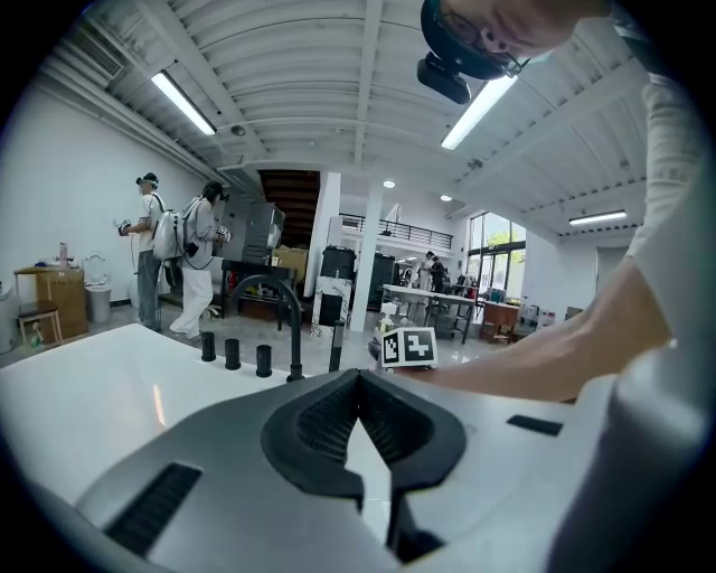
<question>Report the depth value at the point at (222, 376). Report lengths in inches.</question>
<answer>around 14.6 in</answer>
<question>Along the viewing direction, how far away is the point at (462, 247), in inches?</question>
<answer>around 192.5 in</answer>
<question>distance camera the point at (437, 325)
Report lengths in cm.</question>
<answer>around 280.7 cm</answer>
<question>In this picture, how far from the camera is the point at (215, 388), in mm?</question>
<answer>around 340 mm</answer>
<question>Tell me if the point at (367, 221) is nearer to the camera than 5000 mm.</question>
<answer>yes</answer>
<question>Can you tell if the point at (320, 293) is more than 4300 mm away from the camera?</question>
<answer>no</answer>
